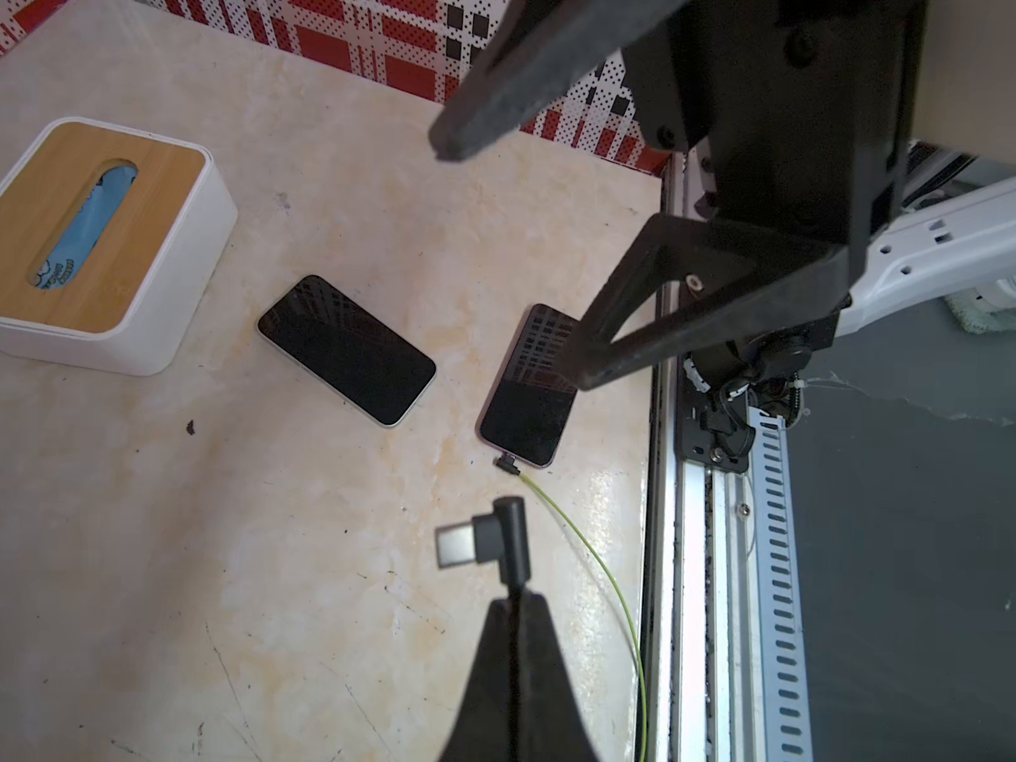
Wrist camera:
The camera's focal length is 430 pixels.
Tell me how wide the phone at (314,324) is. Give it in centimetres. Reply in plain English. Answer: 6.9 cm wide.
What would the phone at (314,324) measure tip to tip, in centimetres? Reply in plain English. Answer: 14.7 cm end to end.
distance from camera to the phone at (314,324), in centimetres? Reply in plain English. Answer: I'd estimate 37.7 cm.
